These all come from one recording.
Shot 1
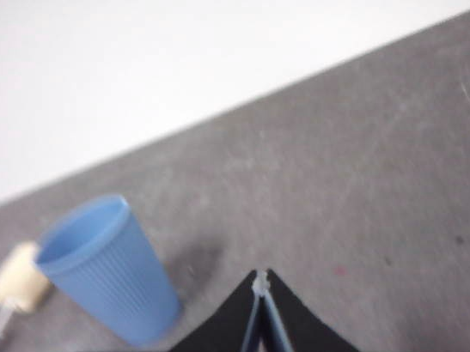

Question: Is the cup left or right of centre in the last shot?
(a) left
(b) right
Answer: a

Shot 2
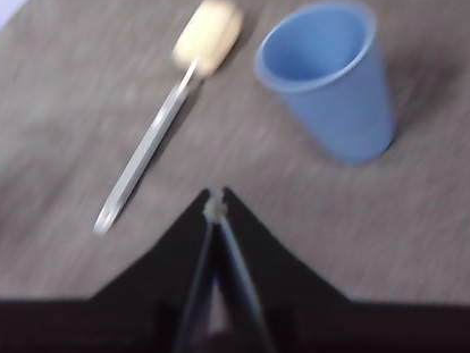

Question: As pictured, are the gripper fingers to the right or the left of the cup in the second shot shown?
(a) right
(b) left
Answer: b

